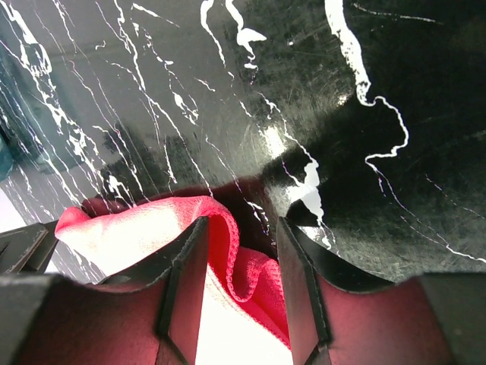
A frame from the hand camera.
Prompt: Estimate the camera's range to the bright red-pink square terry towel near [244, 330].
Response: About 18.3 cm from the camera.

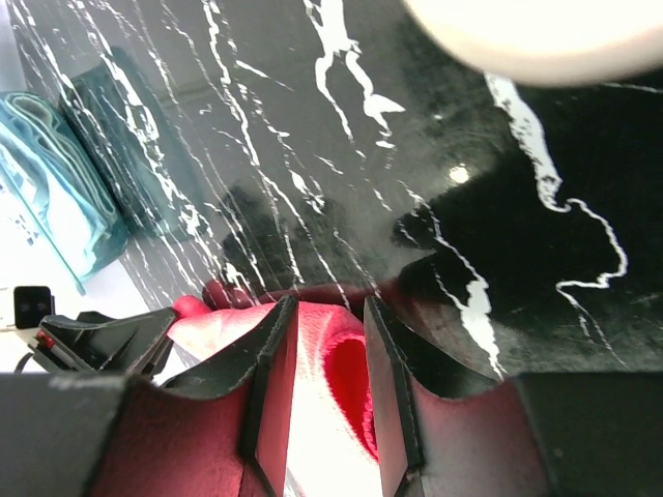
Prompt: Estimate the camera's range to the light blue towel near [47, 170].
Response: About 42.9 cm from the camera.

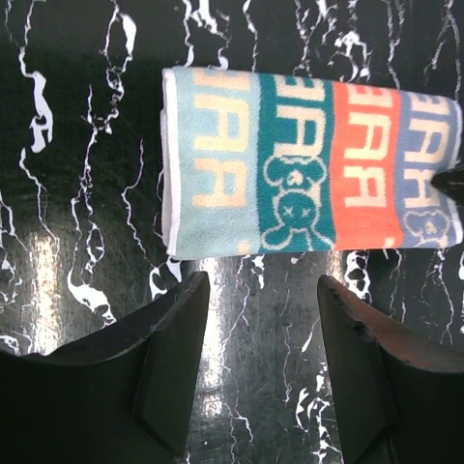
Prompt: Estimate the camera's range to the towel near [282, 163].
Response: About 28.6 cm from the camera.

